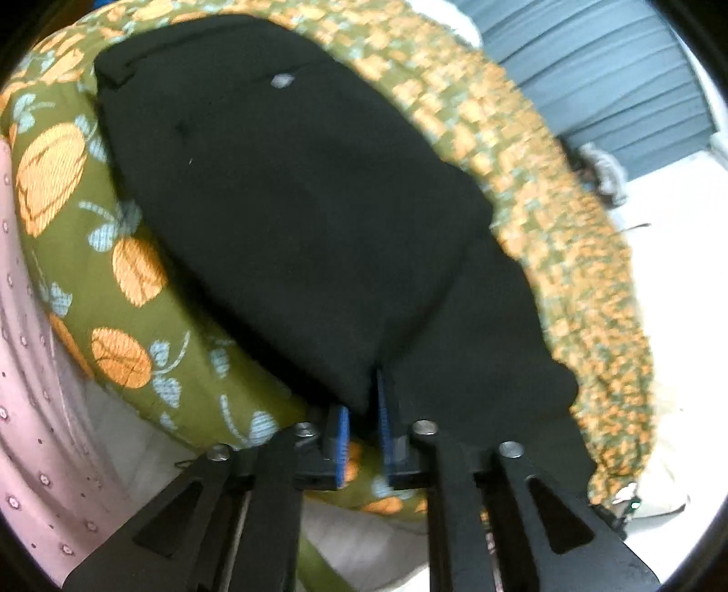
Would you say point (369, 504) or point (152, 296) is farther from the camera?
point (369, 504)

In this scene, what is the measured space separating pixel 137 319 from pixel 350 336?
3.58 inches

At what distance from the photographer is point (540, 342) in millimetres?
262

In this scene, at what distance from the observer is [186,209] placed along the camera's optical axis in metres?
0.094

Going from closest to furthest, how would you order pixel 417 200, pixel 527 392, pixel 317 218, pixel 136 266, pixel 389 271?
pixel 136 266 → pixel 317 218 → pixel 389 271 → pixel 417 200 → pixel 527 392

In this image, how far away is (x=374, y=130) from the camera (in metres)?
0.161

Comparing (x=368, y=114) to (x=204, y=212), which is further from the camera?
(x=368, y=114)

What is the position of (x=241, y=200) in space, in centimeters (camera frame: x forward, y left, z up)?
(10.7, 5.1, 4.3)

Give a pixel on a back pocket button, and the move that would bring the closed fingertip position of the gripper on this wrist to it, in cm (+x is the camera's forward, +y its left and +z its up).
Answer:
(281, 81), offset (-0.7, 4.6, 16.5)

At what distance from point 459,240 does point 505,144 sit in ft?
1.288

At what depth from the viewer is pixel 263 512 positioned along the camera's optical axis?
4.6 centimetres

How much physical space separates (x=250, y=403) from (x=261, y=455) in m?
0.048

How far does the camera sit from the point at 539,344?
261 mm

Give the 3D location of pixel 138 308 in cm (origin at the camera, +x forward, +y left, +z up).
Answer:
(8.3, 8.5, -0.3)

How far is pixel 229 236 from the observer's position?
101mm

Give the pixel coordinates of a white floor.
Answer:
(674,219)

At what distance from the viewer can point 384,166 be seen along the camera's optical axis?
16.3cm

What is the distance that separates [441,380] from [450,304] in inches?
1.96

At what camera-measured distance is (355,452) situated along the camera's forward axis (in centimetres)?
13.7
